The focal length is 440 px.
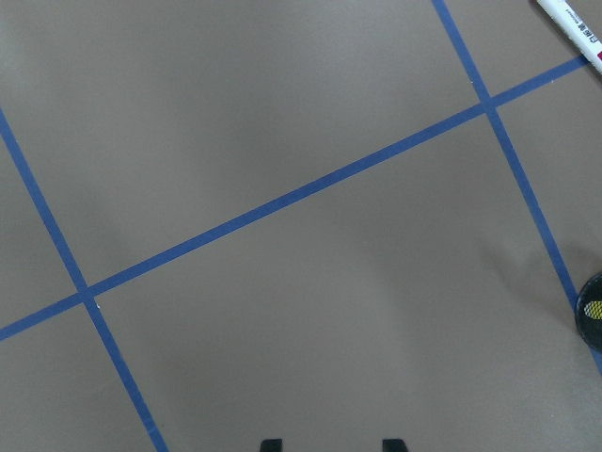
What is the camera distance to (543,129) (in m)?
0.396

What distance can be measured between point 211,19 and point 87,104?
5.27 inches

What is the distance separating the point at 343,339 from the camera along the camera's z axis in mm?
399

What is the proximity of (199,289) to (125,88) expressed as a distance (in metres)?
0.191

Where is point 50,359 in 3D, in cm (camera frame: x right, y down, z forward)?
(-22.8, 11.9, 39.5)

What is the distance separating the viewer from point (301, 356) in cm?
39.9

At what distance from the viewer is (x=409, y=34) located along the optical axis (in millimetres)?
391

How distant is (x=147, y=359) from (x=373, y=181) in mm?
261

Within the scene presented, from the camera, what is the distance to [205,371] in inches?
15.66

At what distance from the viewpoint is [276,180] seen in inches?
15.50

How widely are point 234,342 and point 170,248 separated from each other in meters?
0.103

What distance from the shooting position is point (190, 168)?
1.287 feet

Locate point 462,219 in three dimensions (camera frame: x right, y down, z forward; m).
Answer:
(0.146, -0.007, 0.397)

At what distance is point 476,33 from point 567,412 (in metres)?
0.359

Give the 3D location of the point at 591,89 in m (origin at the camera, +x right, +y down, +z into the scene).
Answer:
(0.264, -0.126, 0.395)

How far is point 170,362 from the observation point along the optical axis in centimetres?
39.7

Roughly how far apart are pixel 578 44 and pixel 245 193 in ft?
1.068

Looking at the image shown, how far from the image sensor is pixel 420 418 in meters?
0.402
